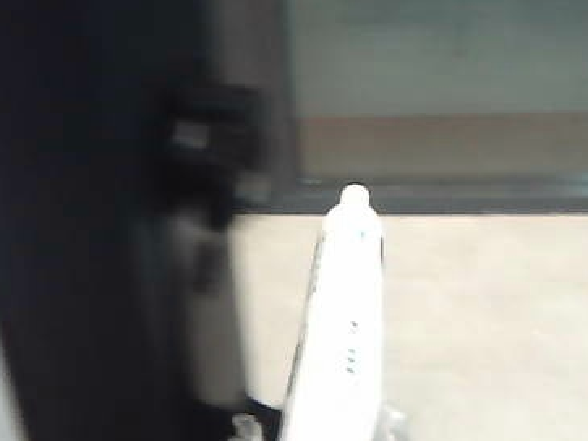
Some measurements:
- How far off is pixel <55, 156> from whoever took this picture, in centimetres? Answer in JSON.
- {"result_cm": 10.2}
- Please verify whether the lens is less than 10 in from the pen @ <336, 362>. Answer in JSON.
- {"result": true}
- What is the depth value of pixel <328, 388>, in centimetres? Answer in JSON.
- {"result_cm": 10.9}
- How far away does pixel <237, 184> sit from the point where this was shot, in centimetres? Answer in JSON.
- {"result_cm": 11.6}
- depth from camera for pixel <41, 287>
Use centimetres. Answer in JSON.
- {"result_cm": 11.4}
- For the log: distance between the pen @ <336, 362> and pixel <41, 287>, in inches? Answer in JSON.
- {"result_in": 1.7}
